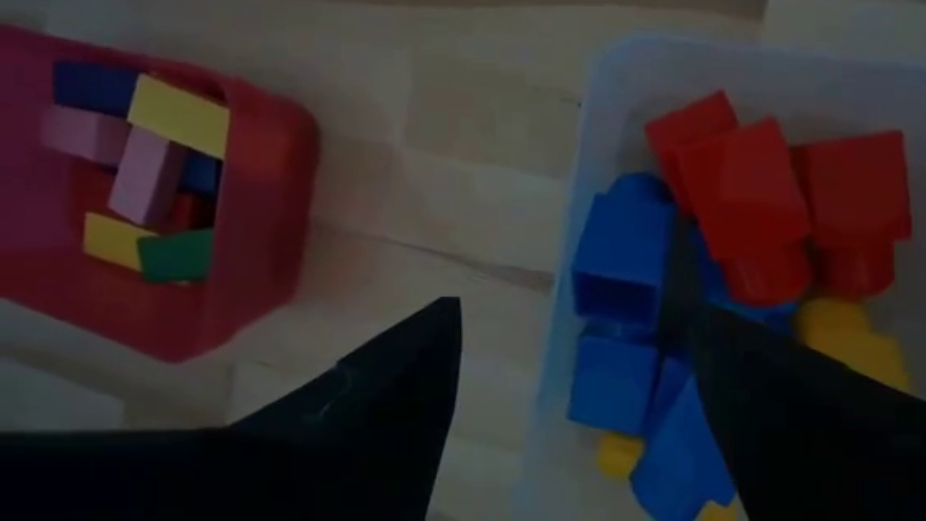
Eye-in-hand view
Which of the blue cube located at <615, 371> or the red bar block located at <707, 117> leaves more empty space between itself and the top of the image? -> the blue cube
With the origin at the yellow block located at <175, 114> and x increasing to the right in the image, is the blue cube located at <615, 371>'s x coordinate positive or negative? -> positive
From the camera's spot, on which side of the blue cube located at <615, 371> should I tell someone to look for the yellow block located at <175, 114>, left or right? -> left
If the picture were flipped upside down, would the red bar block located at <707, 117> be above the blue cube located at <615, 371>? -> no
